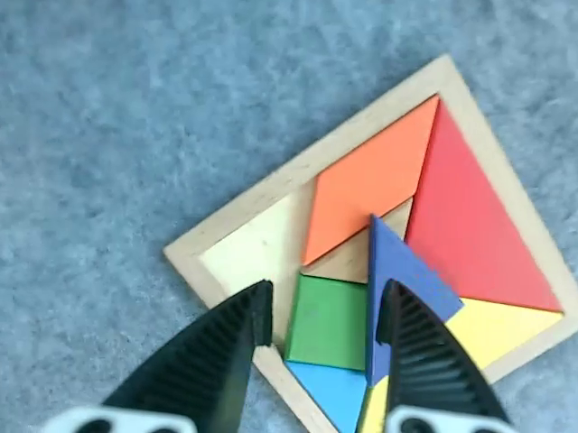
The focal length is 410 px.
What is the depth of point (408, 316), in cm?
10.4
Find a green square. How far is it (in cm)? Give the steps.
Pixel: (329, 328)
Endpoints: (292, 317), (366, 328)
Apparent span = √((366 - 292)² + (328 - 317)²) = 75 px
Actual span ≈ 2.8 cm
Depth = focal length · actual span / apparent span = 410 · 2.8 / 75 = 15.3 cm
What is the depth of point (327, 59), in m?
0.141
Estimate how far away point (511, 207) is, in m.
0.148
